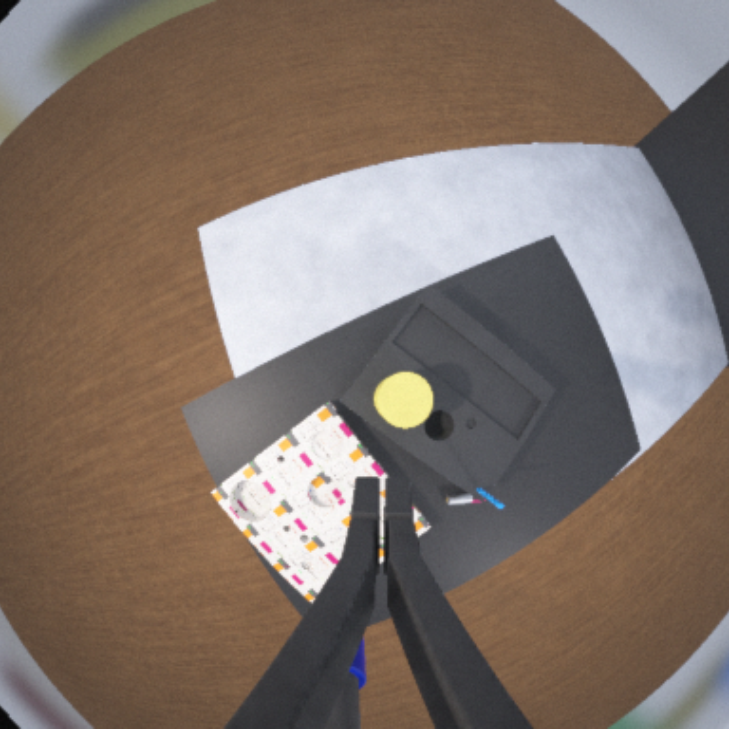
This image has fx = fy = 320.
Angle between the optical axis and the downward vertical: 5 degrees
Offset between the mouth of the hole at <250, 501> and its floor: 2.1 cm
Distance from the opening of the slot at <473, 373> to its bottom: 0.6 cm
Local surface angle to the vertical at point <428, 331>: 90 degrees
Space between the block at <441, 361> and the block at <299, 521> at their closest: 1.3 cm
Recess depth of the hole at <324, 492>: 1.1 cm
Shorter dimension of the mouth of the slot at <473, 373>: 5.3 cm
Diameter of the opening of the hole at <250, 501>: 5.4 cm
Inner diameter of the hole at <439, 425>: 3.2 cm
